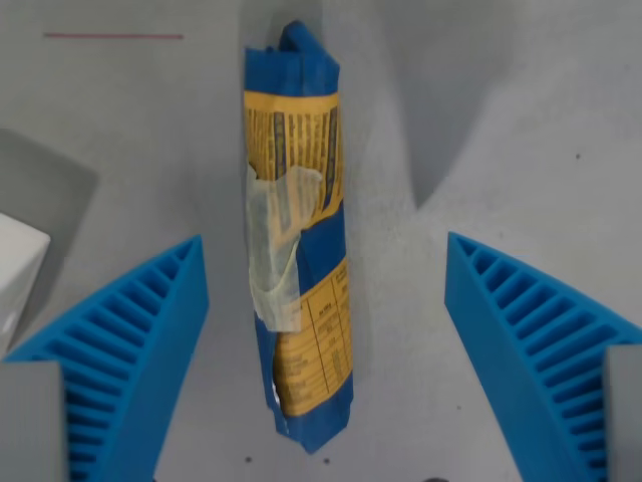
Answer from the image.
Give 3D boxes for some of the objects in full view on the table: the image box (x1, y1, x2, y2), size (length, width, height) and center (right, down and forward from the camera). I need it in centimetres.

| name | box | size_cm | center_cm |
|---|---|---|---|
| blue and yellow wrapper | [244, 22, 353, 453] | [15.1, 3.3, 3.7] | [-0.7, 0.6, 21.6] |

